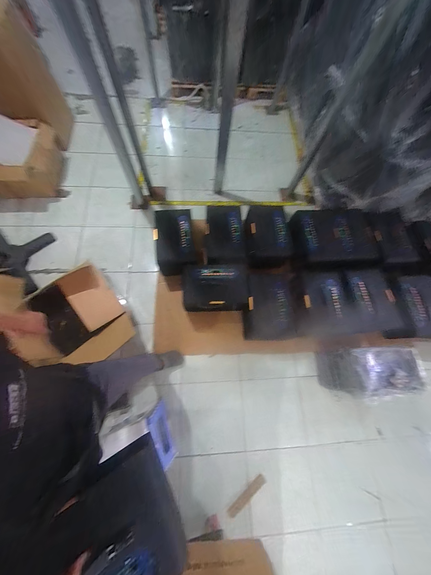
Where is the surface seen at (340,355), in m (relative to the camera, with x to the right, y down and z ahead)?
(0.746, 0.405, 1.150)

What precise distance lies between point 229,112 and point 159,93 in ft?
3.663

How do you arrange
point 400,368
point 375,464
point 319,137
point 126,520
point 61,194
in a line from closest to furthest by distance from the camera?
point 126,520, point 400,368, point 375,464, point 319,137, point 61,194

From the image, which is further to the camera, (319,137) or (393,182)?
(319,137)

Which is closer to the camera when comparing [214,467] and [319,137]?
[214,467]

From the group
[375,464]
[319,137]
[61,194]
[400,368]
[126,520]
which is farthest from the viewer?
[61,194]

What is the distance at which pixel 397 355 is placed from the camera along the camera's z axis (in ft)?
3.548

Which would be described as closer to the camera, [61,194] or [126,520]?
[126,520]

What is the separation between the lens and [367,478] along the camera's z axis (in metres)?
1.145

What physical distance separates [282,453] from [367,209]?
1754 millimetres

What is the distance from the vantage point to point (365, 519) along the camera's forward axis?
1.079 meters

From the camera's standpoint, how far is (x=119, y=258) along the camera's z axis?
144.7 centimetres

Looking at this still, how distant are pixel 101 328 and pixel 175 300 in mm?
497

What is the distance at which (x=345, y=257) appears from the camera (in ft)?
4.265

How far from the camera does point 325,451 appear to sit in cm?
118.8

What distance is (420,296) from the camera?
1274mm

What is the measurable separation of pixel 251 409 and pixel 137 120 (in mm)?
2515

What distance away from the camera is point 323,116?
1435mm

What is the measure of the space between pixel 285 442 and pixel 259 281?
101.3 cm

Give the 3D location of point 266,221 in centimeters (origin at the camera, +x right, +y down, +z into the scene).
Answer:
(36.7, -46.8, 137.6)

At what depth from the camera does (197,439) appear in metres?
1.154

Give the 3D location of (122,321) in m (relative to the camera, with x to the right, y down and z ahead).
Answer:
(-0.594, 0.214, 1.226)

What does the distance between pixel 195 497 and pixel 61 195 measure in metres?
2.274
